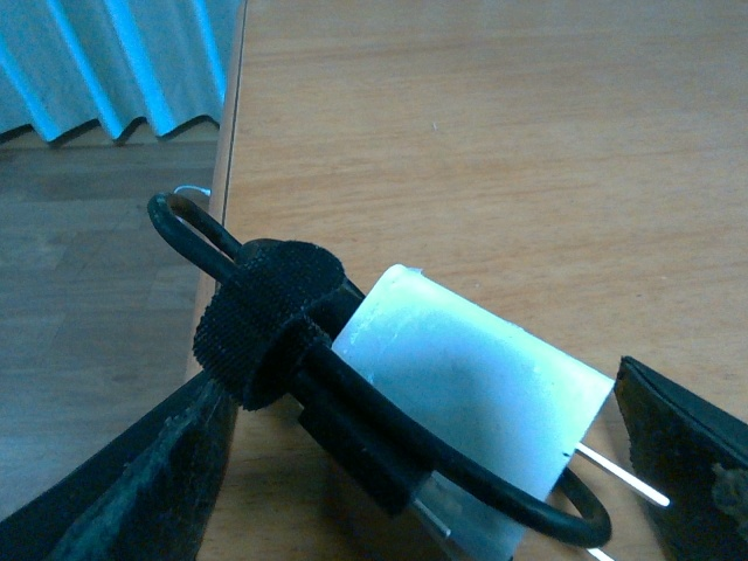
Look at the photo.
Is the pixel column number of the metal prongs near <632, 485> lower than that of the image's centre column? no
Panning a tight window horizontally from the metal prongs near <632, 485> toward the strap near <262, 321>: is that a pan to the left or right? left
